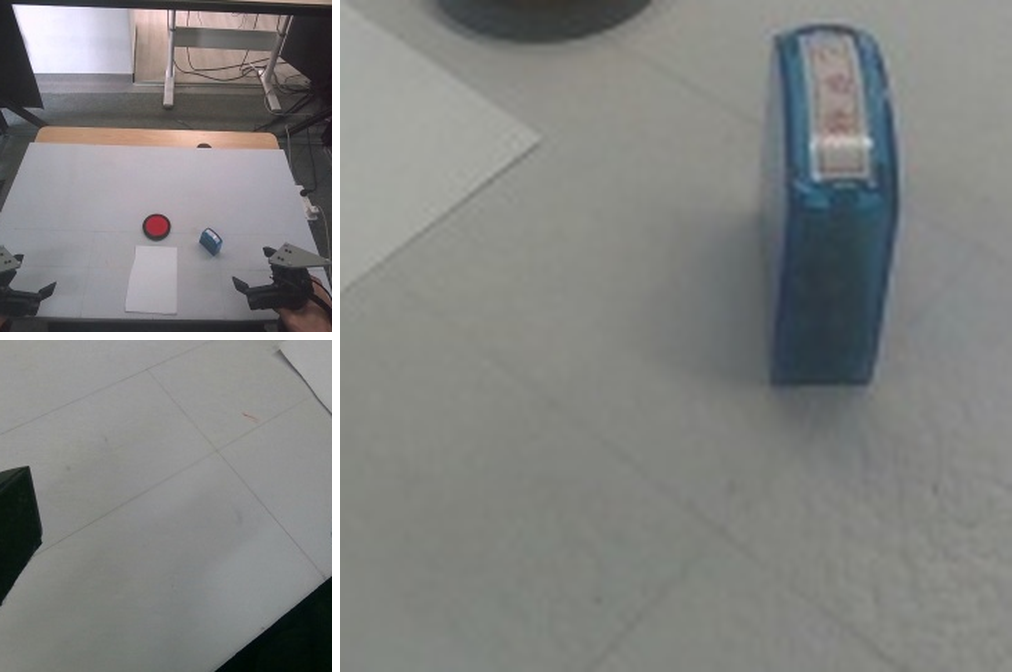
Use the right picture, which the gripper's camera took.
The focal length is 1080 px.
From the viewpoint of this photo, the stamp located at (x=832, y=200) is 182 millimetres away.
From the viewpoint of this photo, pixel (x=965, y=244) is 243 millimetres away.
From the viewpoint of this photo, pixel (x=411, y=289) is 241 millimetres away.
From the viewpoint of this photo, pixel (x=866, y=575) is 197 millimetres away.
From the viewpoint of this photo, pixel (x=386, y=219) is 253 millimetres away.
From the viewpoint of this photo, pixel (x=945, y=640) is 189 millimetres away.
